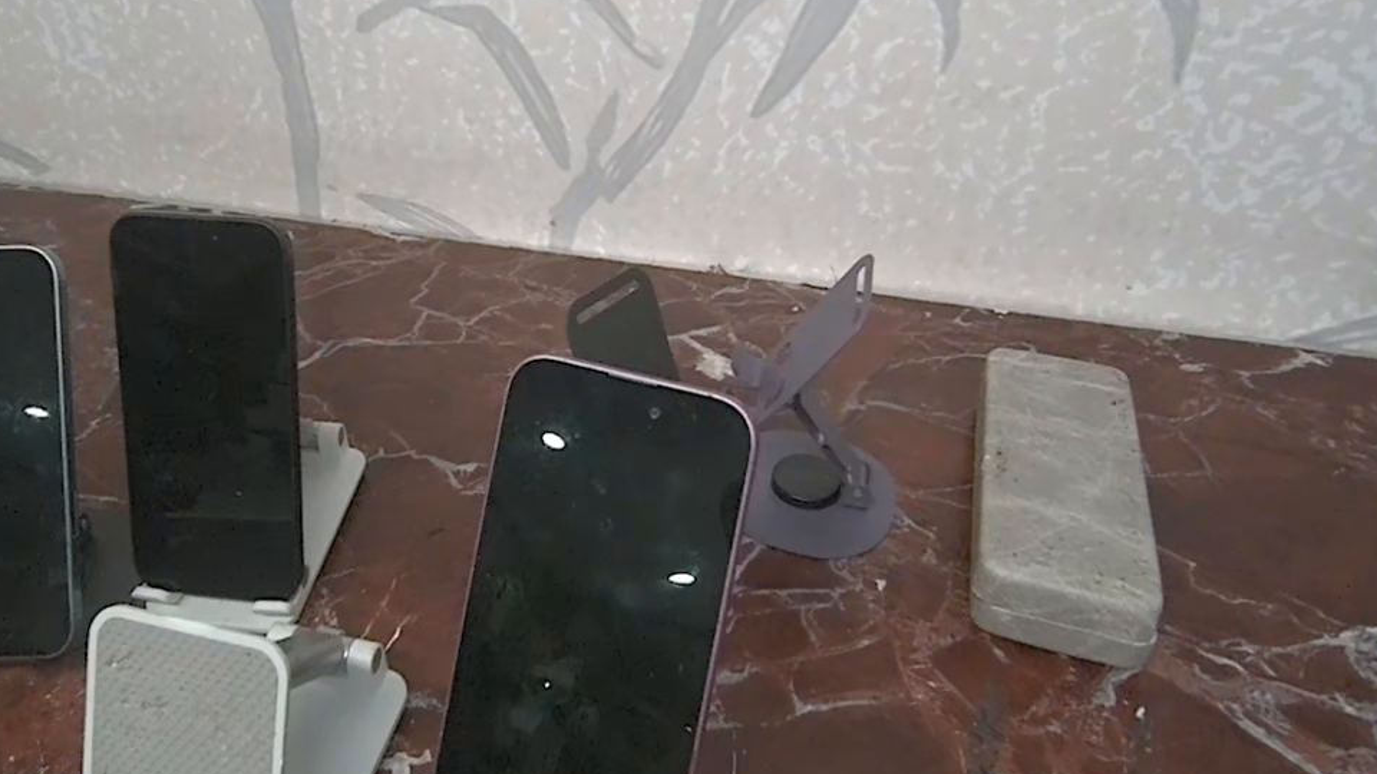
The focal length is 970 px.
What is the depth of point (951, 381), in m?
0.537
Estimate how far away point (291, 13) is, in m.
0.682
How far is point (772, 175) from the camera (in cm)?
64.5
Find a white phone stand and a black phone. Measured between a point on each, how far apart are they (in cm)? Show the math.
White phone stand: at (243, 714), depth ≈ 27.6 cm
Black phone: at (626, 457), depth ≈ 25.9 cm
Difference across the image ≈ 12.9 cm
Depth difference = 27.6 - 25.9 = 1.7 cm
Distance = √(difference across the image² + depth difference²) = √(12.9² + 1.7²) = 13.0 cm
